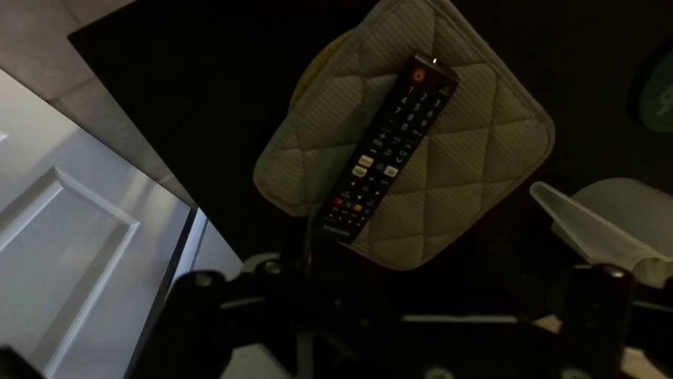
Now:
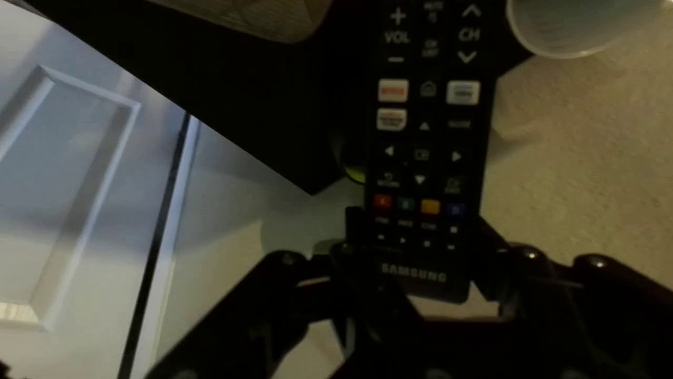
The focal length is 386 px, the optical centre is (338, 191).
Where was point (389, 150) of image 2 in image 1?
moved
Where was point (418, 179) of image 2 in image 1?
moved
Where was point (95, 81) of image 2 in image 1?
[102, 192]
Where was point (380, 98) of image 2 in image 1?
moved
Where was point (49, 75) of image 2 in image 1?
[60, 178]
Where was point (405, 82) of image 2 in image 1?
moved
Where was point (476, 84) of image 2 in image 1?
moved
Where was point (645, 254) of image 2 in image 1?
out of view
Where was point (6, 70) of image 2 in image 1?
[21, 166]
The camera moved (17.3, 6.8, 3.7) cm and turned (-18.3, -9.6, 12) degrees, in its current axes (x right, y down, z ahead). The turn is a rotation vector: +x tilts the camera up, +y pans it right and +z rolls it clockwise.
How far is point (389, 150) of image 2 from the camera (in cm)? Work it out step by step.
Match in image 1: it moved, so can't triangulate
Depth ≈ 14.3 cm
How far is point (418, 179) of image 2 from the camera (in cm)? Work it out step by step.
Match in image 1: it moved, so can't triangulate
Depth ≈ 14.3 cm
